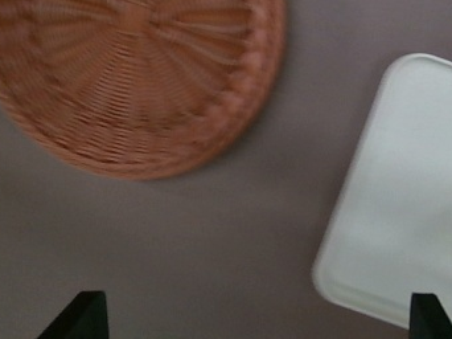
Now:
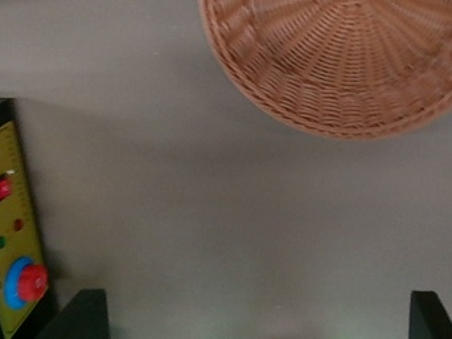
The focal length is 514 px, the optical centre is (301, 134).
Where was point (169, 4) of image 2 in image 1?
out of view
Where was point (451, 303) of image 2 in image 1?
out of view
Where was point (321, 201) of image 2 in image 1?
[54, 231]
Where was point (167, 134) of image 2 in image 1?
out of view
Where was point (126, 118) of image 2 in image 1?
out of view
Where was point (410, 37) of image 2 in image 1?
[177, 89]
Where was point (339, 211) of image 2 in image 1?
[69, 248]
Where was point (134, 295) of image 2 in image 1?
out of view
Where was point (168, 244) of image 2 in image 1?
out of view
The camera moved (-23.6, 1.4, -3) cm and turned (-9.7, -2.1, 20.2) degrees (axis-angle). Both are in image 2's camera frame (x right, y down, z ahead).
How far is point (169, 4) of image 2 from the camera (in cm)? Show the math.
Match in image 1: out of view, so can't triangulate
Estimated depth ≈ 53.5 cm
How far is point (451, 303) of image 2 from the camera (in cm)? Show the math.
Match in image 1: out of view, so can't triangulate
Estimated depth ≈ 66.0 cm
